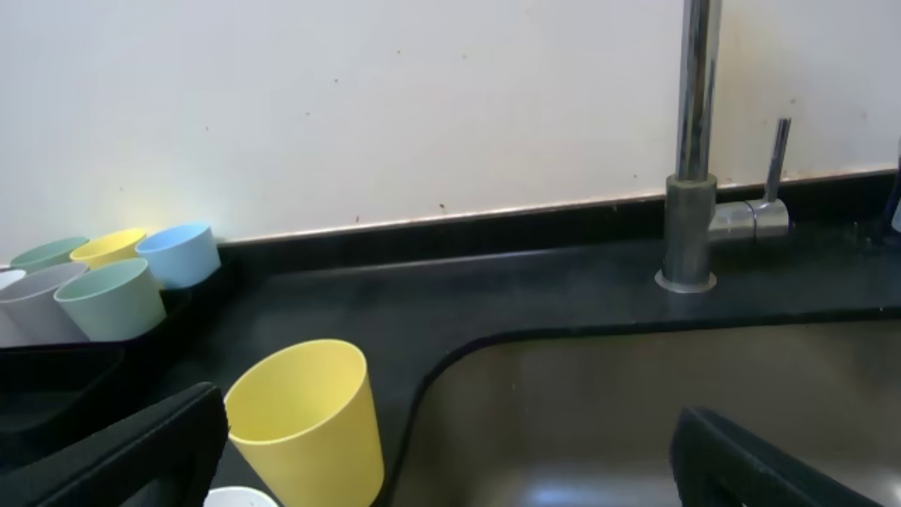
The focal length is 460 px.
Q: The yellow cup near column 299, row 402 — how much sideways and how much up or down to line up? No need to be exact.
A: Left 0.09 m, down 0.13 m
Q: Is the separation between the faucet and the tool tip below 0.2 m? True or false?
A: False
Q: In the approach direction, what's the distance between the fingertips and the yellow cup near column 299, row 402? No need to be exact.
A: 0.13 m
